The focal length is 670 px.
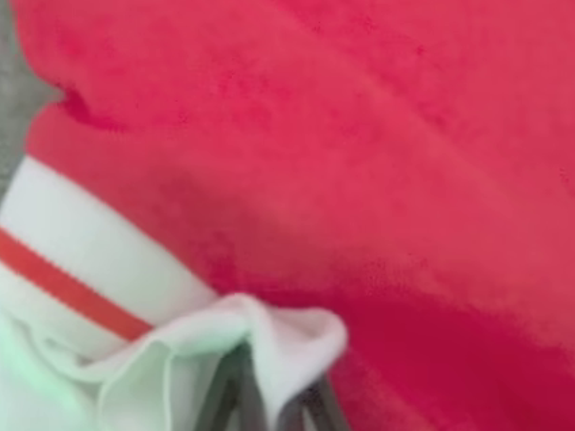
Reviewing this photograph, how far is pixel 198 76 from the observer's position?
108mm

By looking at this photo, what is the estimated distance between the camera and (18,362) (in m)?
0.10

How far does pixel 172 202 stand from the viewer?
0.10 metres

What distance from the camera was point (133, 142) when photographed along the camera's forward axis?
10.3 centimetres

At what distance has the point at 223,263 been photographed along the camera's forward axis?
4.13 inches

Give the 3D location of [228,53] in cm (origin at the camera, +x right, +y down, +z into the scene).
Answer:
(-0.9, -2.5, 10.7)

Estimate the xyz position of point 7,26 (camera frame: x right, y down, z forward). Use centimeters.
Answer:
(-4.4, -2.9, 10.5)

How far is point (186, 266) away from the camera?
10.3 cm

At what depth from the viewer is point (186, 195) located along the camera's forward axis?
0.10 m

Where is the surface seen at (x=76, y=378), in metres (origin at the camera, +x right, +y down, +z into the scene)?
(-0.031, 0.024, 0.095)

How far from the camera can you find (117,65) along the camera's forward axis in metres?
0.11

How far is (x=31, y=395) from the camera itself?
0.09m
